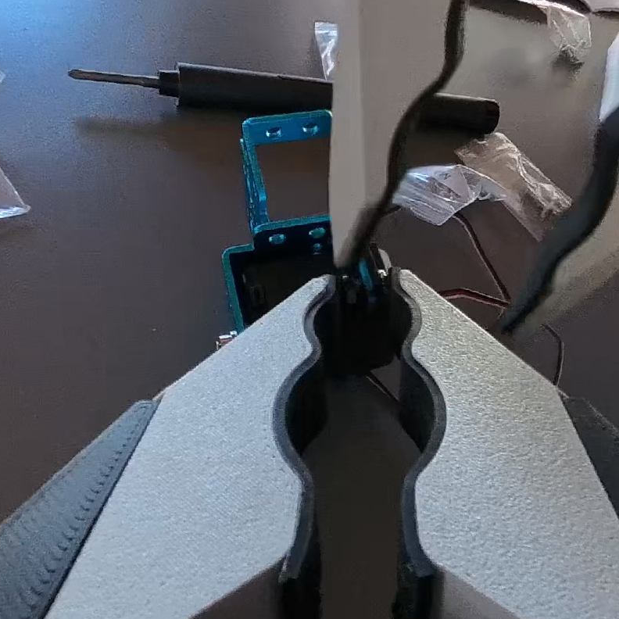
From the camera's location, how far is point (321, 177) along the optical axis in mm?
262

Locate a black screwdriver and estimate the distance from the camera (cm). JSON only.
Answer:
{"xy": [237, 85], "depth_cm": 26.6}

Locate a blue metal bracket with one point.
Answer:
(279, 191)

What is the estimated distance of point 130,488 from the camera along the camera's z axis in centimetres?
8.3

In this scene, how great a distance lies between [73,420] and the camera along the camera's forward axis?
0.171m

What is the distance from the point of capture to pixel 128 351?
189 mm
